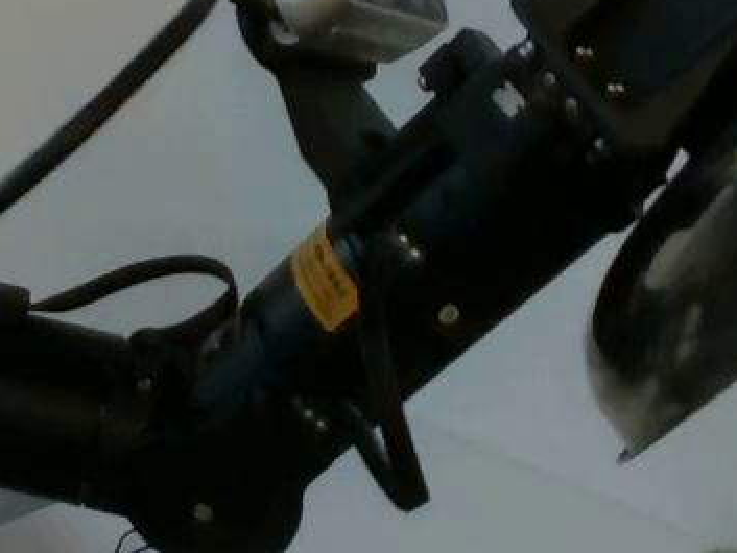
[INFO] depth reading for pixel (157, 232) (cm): 120.8
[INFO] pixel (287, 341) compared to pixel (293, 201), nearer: pixel (287, 341)
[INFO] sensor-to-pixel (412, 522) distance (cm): 104.6
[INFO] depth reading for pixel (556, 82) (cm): 30.5
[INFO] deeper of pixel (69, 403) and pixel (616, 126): pixel (69, 403)
